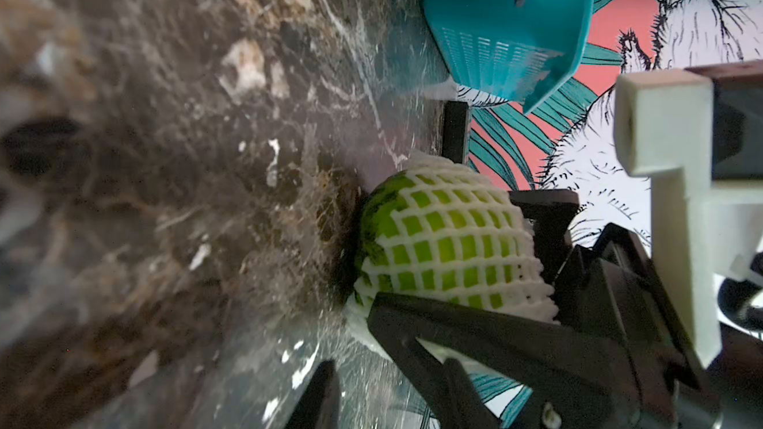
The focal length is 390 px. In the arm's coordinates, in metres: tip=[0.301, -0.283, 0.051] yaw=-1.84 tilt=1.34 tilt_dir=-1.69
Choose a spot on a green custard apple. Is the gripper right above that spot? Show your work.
Green custard apple: pixel (447, 243)
Spot straight below the gripper: (252, 351)
Error right in the image ≈ 0.059 m
Error up in the image ≈ 0.003 m
Image right, in the arm's axes = (cos(yaw), sin(yaw)) = (cos(-1.84), sin(-1.84)) = (-0.266, -0.964)
Image up, in the arm's axes = (-sin(yaw), cos(yaw)) = (0.964, -0.266)
Move = error right · image right + error up · image up = 0.059 · (-0.266, -0.964) + 0.003 · (0.964, -0.266) = (-0.013, -0.058) m
Goal = tip + move = (0.301, -0.283) + (-0.013, -0.058) = (0.288, -0.341) m
Distance to move = √((-0.013)² + (-0.058)²) = 0.059 m
Lined up (within 0.02 m)? 0.059 ≥ 0.02, so no
